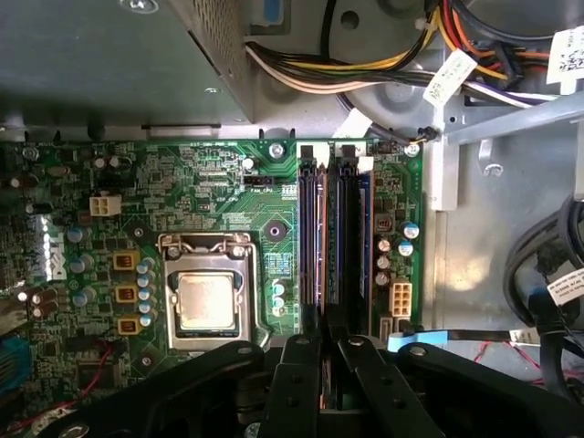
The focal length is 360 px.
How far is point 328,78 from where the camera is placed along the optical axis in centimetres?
18.7

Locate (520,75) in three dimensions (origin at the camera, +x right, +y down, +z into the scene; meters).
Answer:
(0.110, -0.071, 0.171)

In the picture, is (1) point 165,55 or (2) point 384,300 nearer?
(1) point 165,55

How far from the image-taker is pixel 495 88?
0.175 meters

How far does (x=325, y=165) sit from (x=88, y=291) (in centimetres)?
14.7

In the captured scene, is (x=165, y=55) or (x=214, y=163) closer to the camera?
(x=165, y=55)

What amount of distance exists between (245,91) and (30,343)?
18.7 centimetres

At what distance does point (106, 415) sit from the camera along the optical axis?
7.7 centimetres

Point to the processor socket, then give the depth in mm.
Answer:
(205, 302), 198 mm

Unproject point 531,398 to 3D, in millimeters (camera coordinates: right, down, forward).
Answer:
(55, 41, 83)

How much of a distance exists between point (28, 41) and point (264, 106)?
0.423 ft

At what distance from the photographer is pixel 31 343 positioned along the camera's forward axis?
0.205 meters

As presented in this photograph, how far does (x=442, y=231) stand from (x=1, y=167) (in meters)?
0.249

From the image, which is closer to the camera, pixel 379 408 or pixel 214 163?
pixel 379 408

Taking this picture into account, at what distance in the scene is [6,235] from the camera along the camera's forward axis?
7.80 inches

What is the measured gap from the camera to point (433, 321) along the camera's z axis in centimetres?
22.1

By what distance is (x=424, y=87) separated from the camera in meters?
0.187

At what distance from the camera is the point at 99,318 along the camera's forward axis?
0.204 meters
